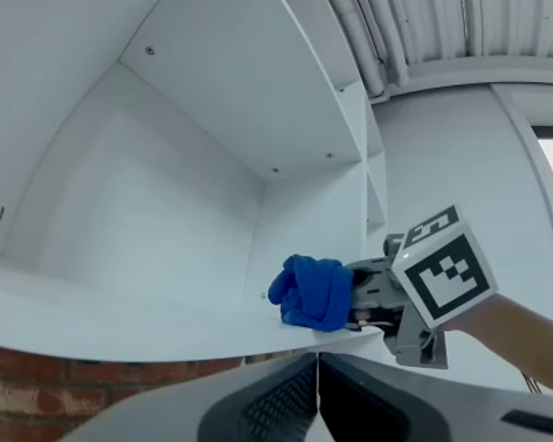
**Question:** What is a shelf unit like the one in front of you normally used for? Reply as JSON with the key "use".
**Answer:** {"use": "storing or displaying items"}

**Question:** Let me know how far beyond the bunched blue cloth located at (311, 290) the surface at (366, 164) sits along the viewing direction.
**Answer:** Measured from the camera, the surface at (366, 164) sits behind the bunched blue cloth located at (311, 290) by 216 millimeters.

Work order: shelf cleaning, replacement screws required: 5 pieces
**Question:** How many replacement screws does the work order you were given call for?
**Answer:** 5 pieces

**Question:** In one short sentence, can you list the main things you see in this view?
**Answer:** I see a white shelf unit, a blue cloth, a gripper with a marker cube, an arm and part of a brick wall.

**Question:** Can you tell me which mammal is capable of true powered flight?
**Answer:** The bat

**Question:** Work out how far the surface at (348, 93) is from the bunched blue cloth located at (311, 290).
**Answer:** A straight line from the surface at (348, 93) to the bunched blue cloth located at (311, 290) would be 554 millimeters long.

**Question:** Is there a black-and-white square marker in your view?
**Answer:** Yes, there is.

